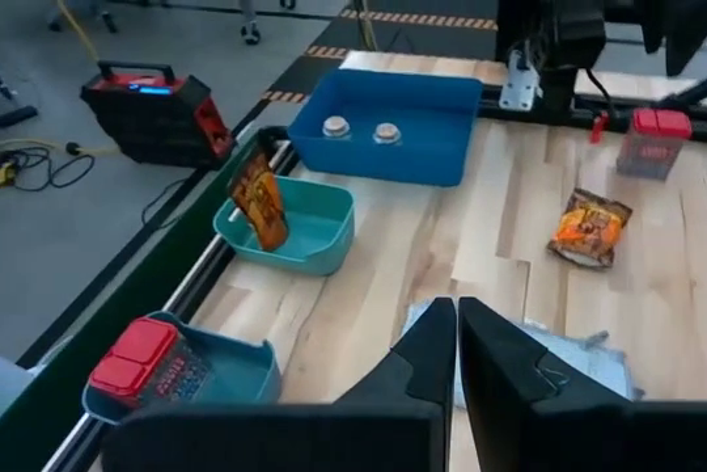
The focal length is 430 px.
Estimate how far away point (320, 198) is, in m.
0.537
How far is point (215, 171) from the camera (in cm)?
199.8
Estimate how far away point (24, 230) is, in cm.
181.7
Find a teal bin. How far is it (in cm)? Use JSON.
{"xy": [318, 205], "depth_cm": 54.7}
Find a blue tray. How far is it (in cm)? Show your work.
Location: (427, 104)
Endpoints: (297, 116), (471, 133)
Apparent span = √((471 − 297)² + (133 − 116)²) = 175 px
Real span ≈ 26.4 cm
Depth = focal length × real span / apparent span = 430 × 26.4 / 175 = 64.9 cm
